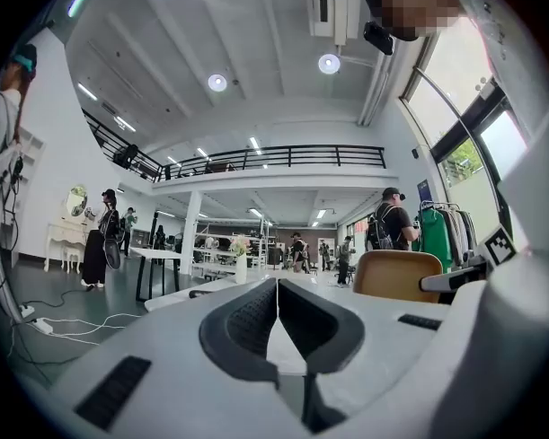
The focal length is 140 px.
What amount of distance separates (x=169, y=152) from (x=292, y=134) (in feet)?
21.98

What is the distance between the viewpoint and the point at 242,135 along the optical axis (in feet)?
17.40

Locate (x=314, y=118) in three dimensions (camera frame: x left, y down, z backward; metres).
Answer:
(-1.243, -3.099, -3.458)

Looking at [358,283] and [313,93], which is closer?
[358,283]

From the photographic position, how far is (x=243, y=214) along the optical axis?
5.94 metres

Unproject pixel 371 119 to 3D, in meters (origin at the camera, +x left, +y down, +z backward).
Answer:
(-2.964, -3.008, -3.010)

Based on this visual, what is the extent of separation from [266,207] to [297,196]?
1481 millimetres

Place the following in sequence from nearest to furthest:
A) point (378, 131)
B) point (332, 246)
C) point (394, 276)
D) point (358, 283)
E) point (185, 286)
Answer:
point (394, 276) → point (358, 283) → point (185, 286) → point (378, 131) → point (332, 246)

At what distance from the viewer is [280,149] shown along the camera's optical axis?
3445 mm

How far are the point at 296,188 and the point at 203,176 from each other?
2.52 metres

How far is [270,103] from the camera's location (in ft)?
12.38

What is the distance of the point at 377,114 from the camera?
278.5 centimetres

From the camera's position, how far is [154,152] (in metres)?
4.83

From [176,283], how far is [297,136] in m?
4.39

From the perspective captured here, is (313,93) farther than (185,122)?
No

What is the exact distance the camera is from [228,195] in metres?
4.36

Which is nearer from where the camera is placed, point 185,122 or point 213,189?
point 213,189

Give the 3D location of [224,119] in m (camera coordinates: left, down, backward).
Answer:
(1.837, -3.623, -4.079)

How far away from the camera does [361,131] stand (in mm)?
3229

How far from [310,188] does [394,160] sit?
232.0cm

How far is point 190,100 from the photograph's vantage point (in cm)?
368.5

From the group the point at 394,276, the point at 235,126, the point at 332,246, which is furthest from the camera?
the point at 332,246

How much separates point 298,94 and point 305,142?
6.549ft
